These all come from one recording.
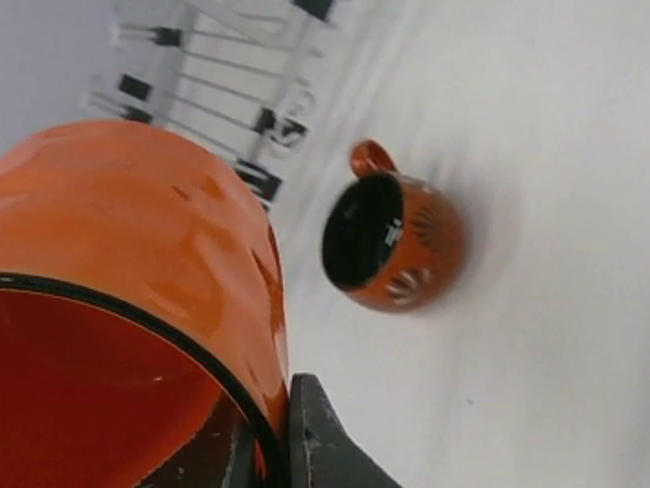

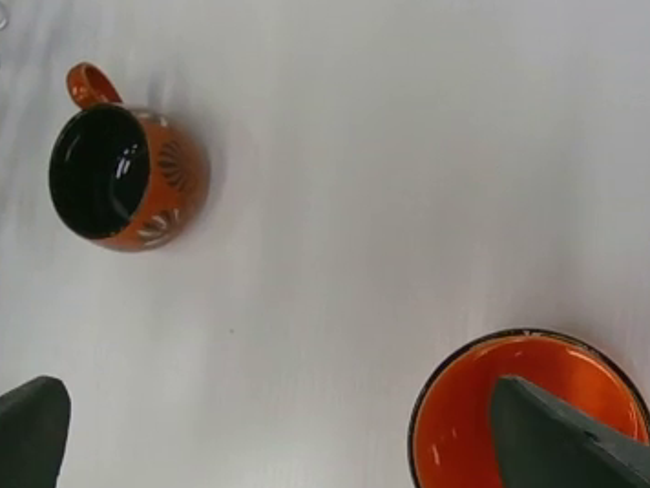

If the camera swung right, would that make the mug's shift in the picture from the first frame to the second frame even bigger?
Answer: yes
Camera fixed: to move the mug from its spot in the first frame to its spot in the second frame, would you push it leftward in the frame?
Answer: yes
